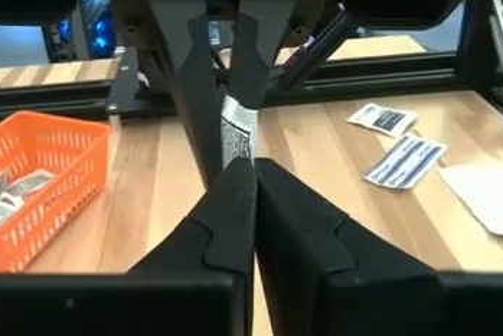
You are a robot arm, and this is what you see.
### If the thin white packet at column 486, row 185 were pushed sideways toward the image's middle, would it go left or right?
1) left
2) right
1)

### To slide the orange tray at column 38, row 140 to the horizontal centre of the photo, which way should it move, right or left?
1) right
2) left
1)

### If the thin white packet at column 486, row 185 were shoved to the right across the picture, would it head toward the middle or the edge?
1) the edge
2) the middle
1)

